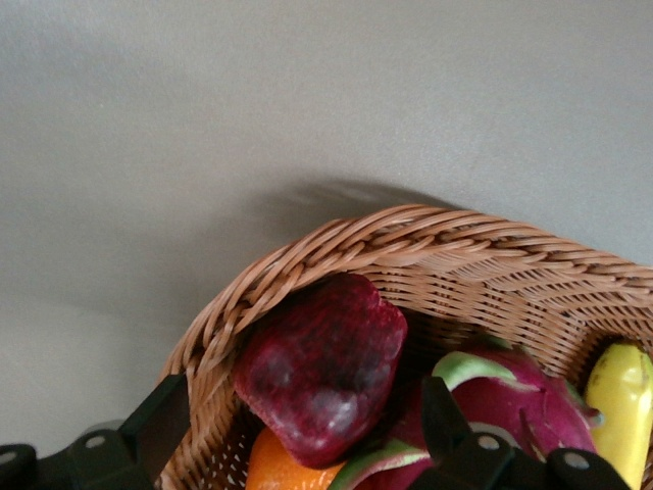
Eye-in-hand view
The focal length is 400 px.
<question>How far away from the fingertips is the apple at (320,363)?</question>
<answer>0.019 m</answer>
